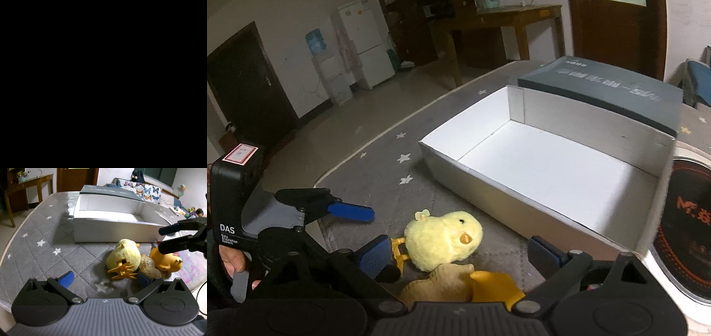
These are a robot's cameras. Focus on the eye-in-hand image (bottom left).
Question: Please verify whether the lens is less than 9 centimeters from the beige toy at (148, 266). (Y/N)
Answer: N.

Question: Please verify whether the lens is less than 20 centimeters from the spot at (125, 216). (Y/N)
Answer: N.

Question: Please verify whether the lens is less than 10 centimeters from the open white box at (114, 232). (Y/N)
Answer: N.

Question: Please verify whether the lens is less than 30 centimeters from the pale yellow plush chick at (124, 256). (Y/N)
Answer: Y.

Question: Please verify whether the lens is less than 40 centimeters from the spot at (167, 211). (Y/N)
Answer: N.

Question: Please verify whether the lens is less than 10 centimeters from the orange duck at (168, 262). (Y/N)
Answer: N.

